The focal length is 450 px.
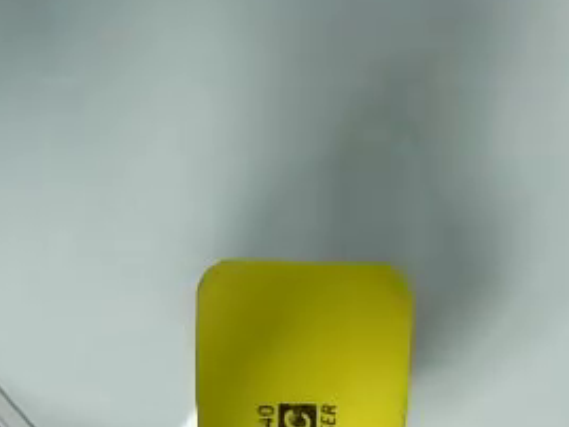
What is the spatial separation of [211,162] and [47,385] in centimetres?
11.6

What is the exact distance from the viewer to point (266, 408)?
0.283ft

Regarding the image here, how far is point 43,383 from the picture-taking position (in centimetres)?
16.1

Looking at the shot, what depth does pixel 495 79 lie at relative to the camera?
160 millimetres

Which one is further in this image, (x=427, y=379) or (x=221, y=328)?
(x=427, y=379)

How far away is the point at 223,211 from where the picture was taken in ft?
0.53

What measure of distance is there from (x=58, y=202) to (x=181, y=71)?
2.83 inches

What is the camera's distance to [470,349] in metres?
0.15

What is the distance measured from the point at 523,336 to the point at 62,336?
18.5 cm

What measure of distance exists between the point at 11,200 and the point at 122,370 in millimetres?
87

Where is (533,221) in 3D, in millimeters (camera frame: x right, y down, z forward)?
(97, 1, 155)

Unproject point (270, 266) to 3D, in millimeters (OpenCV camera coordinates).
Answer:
(-3, 11, 90)

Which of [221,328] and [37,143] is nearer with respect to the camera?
[221,328]

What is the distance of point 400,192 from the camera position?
0.16 meters

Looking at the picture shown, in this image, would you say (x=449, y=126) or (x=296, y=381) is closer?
(x=296, y=381)

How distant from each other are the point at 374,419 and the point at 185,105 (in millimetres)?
130

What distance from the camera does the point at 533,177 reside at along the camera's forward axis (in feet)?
0.51

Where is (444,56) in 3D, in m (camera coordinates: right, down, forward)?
(0.062, -0.063, 0.162)

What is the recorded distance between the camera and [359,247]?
15.8 centimetres

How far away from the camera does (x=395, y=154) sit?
0.16 metres

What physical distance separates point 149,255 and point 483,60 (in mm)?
151
